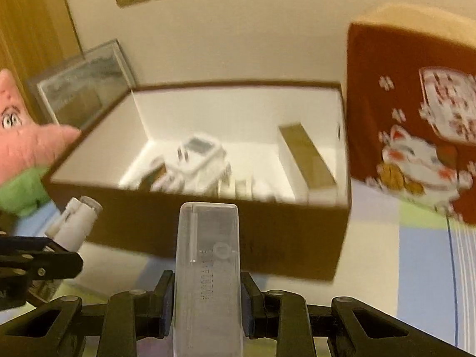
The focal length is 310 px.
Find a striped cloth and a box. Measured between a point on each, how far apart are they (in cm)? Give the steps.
Striped cloth: pixel (448, 283), depth ≈ 26.7 cm
Box: pixel (207, 233), depth ≈ 13.4 cm
Gap in the image plane ≈ 28.6 cm
Depth gap = 26.7 − 13.4 = 13.3 cm
Distance = √(gap in the image plane² + depth gap²) = √(28.6² + 13.3²) = 31.5 cm
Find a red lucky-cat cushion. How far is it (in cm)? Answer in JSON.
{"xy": [432, 121], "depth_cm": 27.6}
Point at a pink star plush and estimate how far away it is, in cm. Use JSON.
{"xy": [19, 150], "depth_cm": 41.7}
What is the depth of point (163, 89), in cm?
47.9
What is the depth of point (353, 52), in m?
0.30
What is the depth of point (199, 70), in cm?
60.7
